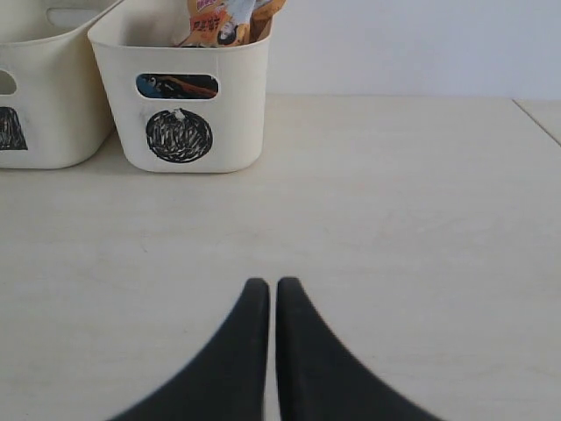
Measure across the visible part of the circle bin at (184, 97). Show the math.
Physical size: about 15.7 cm
Edge pixels: (104, 86), (265, 86)
Apparent size = 265 - 104 = 161 px
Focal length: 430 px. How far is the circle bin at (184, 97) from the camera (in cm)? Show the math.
Depth = focal length * physical size / apparent size = 430 * 15.7 / 161 = 41.9 cm
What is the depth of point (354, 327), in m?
0.32
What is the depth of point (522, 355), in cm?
30.3
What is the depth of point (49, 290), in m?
0.34
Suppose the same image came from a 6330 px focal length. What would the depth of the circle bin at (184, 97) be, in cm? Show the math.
Depth = focal length * physical size / apparent size = 6330 * 15.7 / 161 = 617.3 cm
